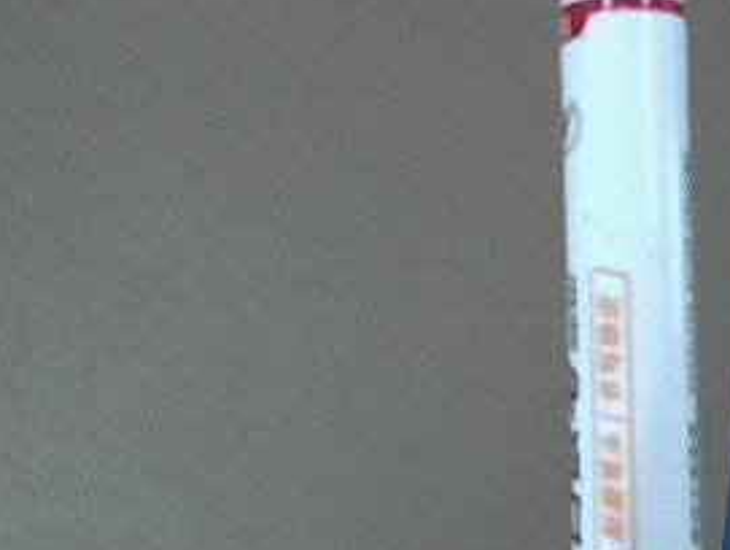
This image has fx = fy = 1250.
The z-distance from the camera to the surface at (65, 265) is 40.7 centimeters.
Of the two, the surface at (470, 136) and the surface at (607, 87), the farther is the surface at (470, 136).
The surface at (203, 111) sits 38.7 centimeters from the camera.
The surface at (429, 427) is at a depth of 40.2 centimeters.
